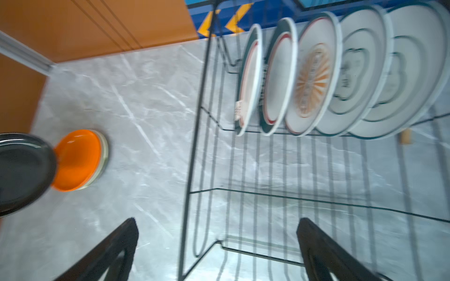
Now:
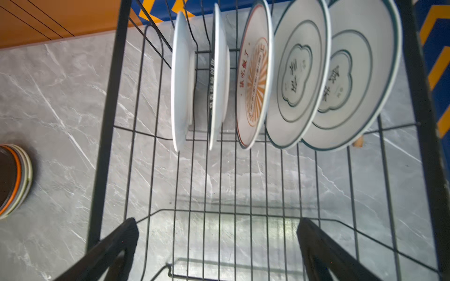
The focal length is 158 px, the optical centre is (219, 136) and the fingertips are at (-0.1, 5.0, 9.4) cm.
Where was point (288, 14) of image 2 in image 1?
[343, 24]
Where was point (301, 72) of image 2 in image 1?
[355, 70]
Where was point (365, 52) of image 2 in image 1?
[415, 52]
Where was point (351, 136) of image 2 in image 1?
[400, 124]
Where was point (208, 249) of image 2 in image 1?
[256, 230]
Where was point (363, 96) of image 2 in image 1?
[413, 91]
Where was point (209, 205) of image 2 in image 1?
[257, 190]
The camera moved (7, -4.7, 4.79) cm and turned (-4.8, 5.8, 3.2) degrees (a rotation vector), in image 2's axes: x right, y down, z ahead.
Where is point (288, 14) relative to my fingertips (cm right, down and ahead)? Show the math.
Match in image 1: (343, 24)
Lens distortion: small
Without the rotation = (343, 24) rotated by (4.8, -5.8, -3.2) degrees = (319, 5)
Disparity in x = 319 − 288 = 31 px
Pixels from centre = 319 − 219 = 100 px
Depth = (focal length × move right − pixels from centre × move ahead) ÷ disparity = (158 × 7 − 100 × 4.79) ÷ 31 = (1106 − 479) ÷ 31 = 627 ÷ 31 = 20.2 cm
Right of the camera ≈ 8.8 cm
Down from the camera ≈ -14.7 cm
From the fingertips = (right, down, depth) − fingertips = (8.8, -14.7, 20.2) − (-0.1, 5.0, 9.4) = (8.9, -19.7, 10.8) cm
Would closing now pinch that exact spot? no
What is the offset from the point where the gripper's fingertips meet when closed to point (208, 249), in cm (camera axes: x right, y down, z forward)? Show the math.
Match in image 1: (256, 230)
Lens distortion: small
Without the rotation = (256, 230) rotated by (4.8, -5.8, -3.2) degrees = (243, 210)
Disparity in y = 210 − 249 = -39 px
Pixels from centre = 210 − 136 = 74 px
Depth = (focal length × move down − pixels from centre × move ahead) ÷ disparity = (158 × (-4.7) − 74 × 4.79) ÷ (-39) = (-742.6 − 354.46) ÷ (-39) = -1097.06 ÷ (-39) = 28.1 cm
Right of the camera ≈ -1.9 cm
Down from the camera ≈ 18.9 cm
From the fingertips = (right, down, depth) − fingertips = (-1.9, 18.9, 28.1) − (-0.1, 5.0, 9.4) = (-1.8, 13.9, 18.7) cm
Would closing now pinch that exact spot? no
